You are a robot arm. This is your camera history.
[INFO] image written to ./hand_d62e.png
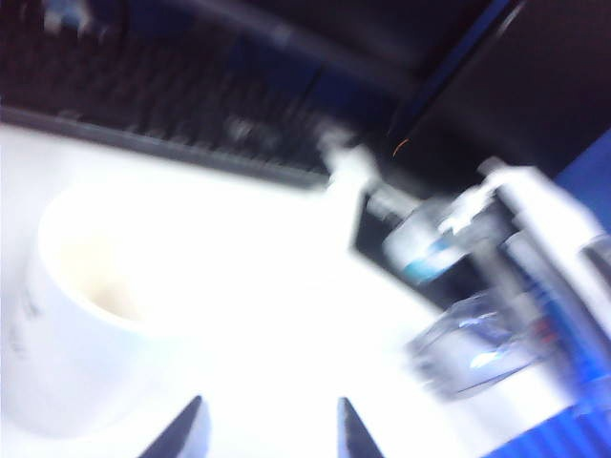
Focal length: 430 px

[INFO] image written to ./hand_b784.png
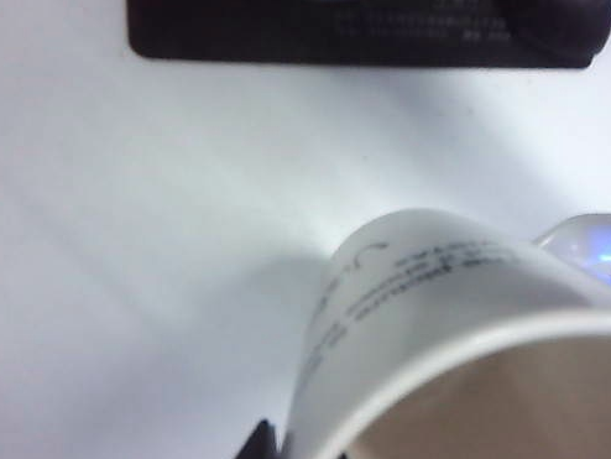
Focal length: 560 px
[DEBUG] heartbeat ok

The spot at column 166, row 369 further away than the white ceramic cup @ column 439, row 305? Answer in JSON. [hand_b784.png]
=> {"value": true}
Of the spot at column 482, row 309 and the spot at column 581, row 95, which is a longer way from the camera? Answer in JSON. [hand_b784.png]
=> {"value": "spot at column 581, row 95"}
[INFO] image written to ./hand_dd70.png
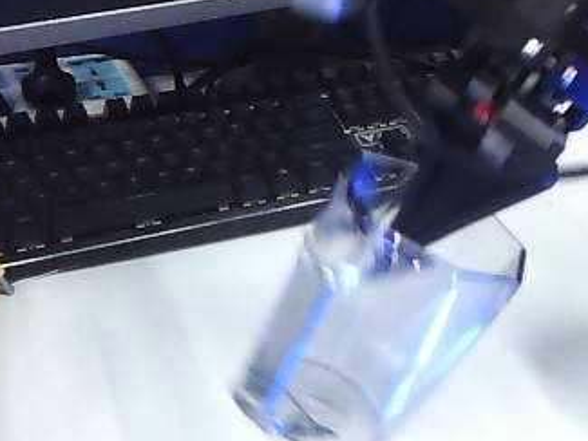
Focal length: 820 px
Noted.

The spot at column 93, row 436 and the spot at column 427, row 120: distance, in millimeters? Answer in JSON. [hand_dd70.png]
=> {"value_mm": 249}
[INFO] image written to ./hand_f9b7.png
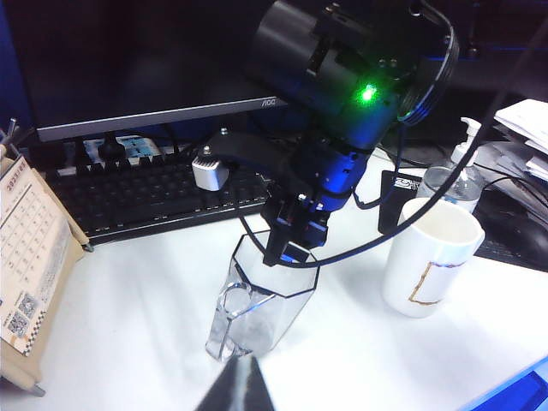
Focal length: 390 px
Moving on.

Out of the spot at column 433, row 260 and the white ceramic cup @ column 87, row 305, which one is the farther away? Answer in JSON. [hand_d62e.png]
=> {"value": "spot at column 433, row 260"}
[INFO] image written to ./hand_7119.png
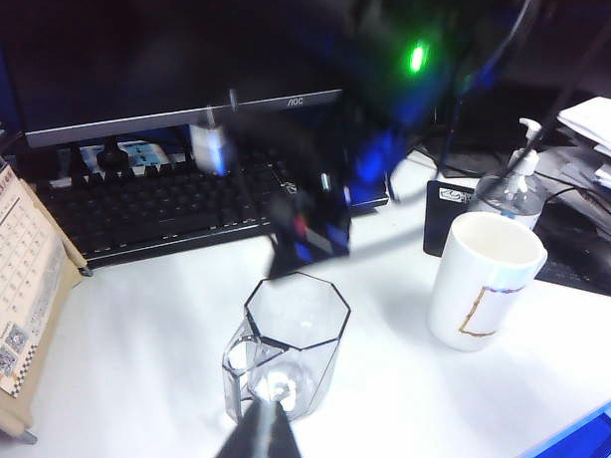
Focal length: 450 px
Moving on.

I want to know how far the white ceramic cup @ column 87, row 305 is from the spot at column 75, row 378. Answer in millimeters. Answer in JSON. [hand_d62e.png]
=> {"value_mm": 48}
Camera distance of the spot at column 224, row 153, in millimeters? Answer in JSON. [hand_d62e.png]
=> {"value_mm": 451}
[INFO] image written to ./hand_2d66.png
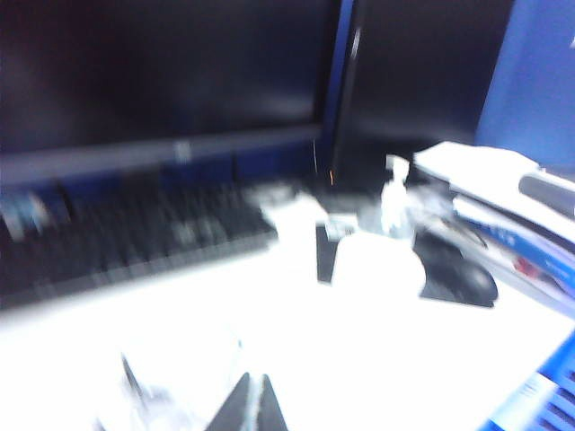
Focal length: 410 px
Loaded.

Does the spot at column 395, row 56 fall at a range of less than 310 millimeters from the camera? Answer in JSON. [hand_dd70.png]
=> {"value": false}
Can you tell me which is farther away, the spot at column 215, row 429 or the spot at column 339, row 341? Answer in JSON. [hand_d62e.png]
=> {"value": "spot at column 339, row 341"}
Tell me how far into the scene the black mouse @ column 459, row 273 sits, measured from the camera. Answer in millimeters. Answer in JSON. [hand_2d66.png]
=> {"value_mm": 582}
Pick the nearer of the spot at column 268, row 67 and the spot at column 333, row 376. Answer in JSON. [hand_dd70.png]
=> {"value": "spot at column 333, row 376"}
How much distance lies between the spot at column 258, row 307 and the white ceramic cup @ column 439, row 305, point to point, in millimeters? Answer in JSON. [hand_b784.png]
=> {"value_mm": 148}
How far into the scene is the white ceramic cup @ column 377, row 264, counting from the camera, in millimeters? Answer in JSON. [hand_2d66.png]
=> {"value_mm": 429}
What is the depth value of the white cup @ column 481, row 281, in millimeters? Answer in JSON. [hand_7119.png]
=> {"value_mm": 399}
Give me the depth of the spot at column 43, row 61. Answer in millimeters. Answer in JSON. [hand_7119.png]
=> {"value_mm": 402}
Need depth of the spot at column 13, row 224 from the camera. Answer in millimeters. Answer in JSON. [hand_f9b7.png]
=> {"value_mm": 361}
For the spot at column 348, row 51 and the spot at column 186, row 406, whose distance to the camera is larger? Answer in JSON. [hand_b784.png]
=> {"value": "spot at column 348, row 51"}
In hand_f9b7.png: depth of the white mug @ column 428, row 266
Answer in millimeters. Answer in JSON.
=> {"value_mm": 407}
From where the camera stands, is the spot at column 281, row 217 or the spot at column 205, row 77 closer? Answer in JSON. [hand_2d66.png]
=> {"value": "spot at column 205, row 77"}
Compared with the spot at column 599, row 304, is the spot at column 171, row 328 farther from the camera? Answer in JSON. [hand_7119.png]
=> {"value": false}
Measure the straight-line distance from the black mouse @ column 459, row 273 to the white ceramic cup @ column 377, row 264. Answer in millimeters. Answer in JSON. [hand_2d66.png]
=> {"value_mm": 214}
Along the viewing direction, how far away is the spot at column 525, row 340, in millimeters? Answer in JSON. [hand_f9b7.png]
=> {"value_mm": 452}
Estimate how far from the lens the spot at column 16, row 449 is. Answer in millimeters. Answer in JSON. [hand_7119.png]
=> {"value_mm": 337}
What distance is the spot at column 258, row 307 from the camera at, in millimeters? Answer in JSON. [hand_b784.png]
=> {"value_mm": 239}
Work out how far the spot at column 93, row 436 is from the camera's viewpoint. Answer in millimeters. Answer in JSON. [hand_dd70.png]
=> {"value_mm": 433}
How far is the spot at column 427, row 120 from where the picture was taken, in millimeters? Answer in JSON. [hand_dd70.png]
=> {"value_mm": 301}
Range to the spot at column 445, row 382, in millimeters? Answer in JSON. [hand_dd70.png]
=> {"value_mm": 470}
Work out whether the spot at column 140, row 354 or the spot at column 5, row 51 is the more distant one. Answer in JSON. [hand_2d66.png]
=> {"value": "spot at column 5, row 51"}
